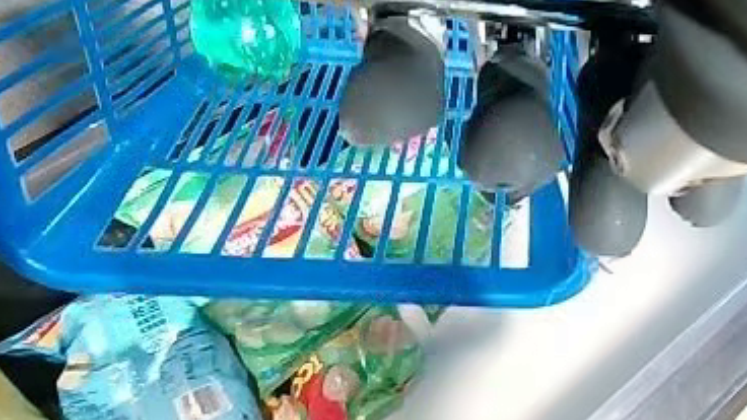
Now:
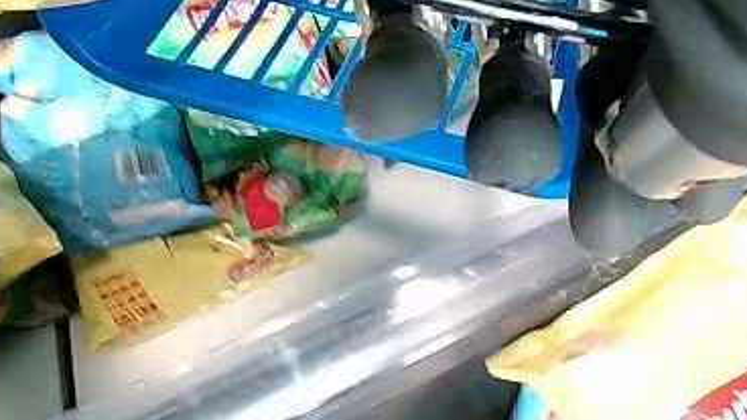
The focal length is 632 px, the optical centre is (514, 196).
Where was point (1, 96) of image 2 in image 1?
[55, 369]
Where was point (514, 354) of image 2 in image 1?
out of view
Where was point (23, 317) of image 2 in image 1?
out of view
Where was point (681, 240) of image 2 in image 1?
out of view
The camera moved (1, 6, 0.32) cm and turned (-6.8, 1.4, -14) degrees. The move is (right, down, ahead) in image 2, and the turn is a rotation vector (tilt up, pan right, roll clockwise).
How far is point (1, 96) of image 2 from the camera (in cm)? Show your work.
In image 1: (55, 369)
Lens distortion: small
With the camera's turn undone = (55, 369) rotated by (6.8, -1.4, 14) degrees = (19, 177)
Shift in y = 177 - 96 = 81 px
Pixels from centre = 177 - 196 = -19 px
Depth = (focal length · move down - pixels from centre · move ahead) / shift = (632 · 6 - (-19) · 0.32) / 81 = (3792 - (-6.08)) / 81 = 3798.08 / 81 = 46.9 cm
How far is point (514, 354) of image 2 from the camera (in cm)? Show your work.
In image 1: out of view, so can't triangulate
Depth ≈ 30.4 cm
